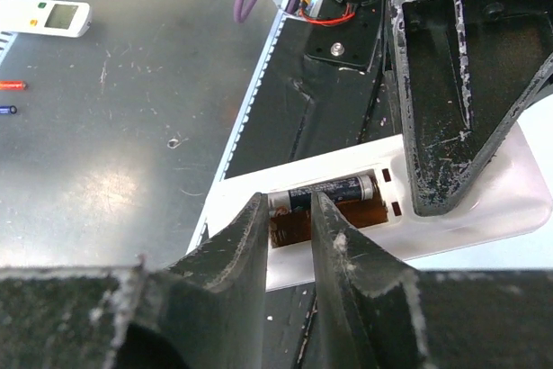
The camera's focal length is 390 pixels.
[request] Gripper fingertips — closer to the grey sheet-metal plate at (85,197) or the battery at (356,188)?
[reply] The battery
